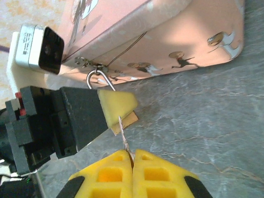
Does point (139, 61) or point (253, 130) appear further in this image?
point (139, 61)

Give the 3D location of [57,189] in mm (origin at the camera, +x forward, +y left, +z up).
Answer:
(316, 151, -182)

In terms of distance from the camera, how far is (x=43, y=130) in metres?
0.132

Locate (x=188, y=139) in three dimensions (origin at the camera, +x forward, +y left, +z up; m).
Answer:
(0.143, -0.049, -0.037)

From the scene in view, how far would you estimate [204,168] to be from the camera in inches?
5.01

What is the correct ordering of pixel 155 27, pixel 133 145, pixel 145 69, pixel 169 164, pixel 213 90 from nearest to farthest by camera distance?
pixel 169 164
pixel 155 27
pixel 213 90
pixel 145 69
pixel 133 145

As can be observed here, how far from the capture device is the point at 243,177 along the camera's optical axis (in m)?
0.108

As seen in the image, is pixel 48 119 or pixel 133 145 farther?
pixel 133 145

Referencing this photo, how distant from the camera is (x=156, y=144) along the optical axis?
16.7 centimetres

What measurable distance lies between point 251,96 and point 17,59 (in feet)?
0.635

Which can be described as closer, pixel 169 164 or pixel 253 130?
pixel 169 164

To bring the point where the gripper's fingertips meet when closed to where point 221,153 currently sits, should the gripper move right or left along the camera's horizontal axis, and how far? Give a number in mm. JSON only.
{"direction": "right", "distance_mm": 66}

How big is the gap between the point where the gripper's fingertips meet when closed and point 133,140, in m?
0.102

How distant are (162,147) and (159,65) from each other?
0.266ft

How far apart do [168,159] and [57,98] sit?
0.388 ft

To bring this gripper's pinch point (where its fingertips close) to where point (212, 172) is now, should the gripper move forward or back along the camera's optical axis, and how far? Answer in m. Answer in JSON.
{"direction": "forward", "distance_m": 0.029}

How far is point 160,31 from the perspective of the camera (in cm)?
10.1

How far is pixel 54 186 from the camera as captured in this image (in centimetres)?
32.8

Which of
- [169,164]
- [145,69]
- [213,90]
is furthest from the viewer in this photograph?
[145,69]

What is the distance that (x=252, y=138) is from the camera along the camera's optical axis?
0.359 feet

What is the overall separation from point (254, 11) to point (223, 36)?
0.056 m

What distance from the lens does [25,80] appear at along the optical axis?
0.149m

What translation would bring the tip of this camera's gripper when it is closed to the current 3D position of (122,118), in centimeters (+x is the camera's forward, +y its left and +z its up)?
(5.8, 1.1, 1.6)

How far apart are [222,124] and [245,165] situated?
31 mm

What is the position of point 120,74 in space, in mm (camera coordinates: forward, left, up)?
(195, 16, 27)

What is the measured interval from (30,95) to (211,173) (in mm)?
152

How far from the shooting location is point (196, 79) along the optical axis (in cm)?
15.2
